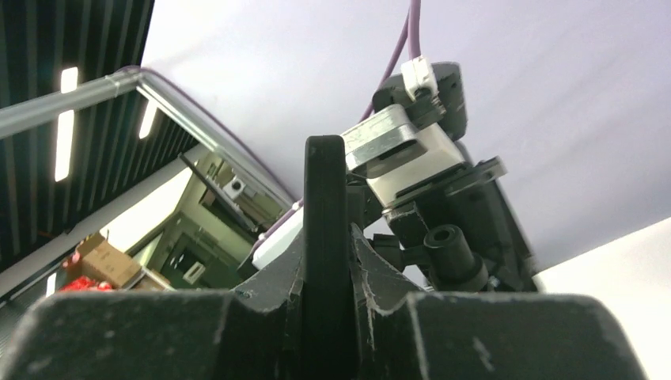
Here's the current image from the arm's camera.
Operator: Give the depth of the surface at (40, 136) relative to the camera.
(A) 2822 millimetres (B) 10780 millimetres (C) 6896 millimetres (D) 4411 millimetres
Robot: A
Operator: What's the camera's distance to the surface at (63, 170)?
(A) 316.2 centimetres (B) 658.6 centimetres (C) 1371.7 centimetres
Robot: A
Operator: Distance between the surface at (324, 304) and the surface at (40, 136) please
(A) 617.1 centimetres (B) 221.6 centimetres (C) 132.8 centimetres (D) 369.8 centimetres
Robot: D
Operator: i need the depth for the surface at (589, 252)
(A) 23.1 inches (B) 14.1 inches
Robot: A
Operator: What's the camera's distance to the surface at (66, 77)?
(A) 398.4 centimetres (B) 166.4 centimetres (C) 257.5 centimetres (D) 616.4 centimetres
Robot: C
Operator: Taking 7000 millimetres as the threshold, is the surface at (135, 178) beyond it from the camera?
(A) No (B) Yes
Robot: A
